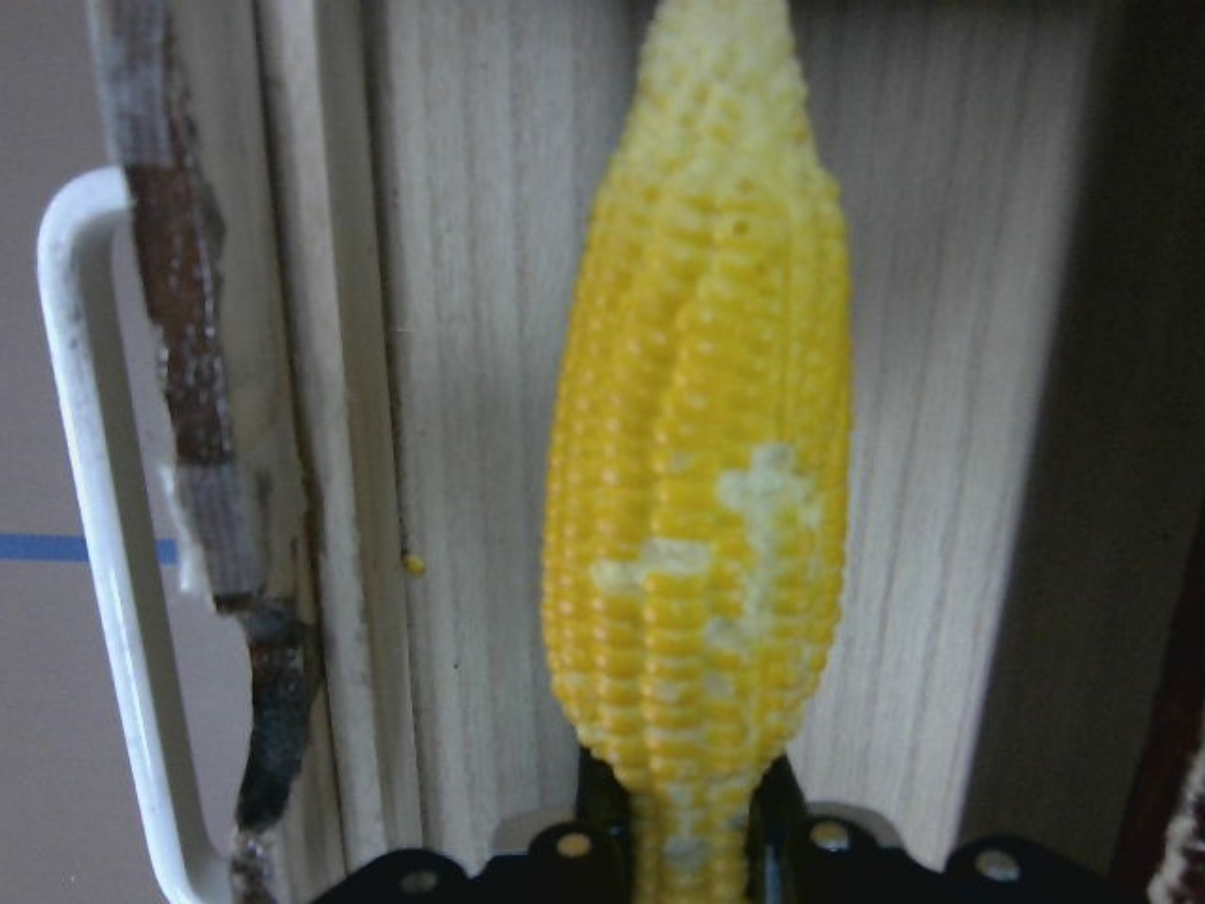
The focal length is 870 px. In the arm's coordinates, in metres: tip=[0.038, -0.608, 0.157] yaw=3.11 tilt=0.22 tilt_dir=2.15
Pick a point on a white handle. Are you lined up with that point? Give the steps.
White handle: at (89, 208)
Where the gripper would land: (675, 768)
Error right in the picture ≈ -0.095 m
Error up in the picture ≈ 0.101 m
Picture right, in the arm's axes = (cos(yaw), sin(yaw)) = (cos(3.11), sin(3.11)) = (-1.000, 0.032)
Picture up, in the arm's axes = (-sin(yaw), cos(yaw)) = (-0.032, -1.000)
Move = error right · picture right + error up · picture up = -0.095 · (-1.000, 0.032) + 0.101 · (-0.032, -1.000) = (0.092, -0.104) m
Target = tip + move = (0.038, -0.608) + (0.092, -0.104) = (0.130, -0.712) m
Distance to move = √(0.092² + (-0.104)²) = 0.139 m
Lined up (within 0.02 m)? 0.139 ≥ 0.02, so no
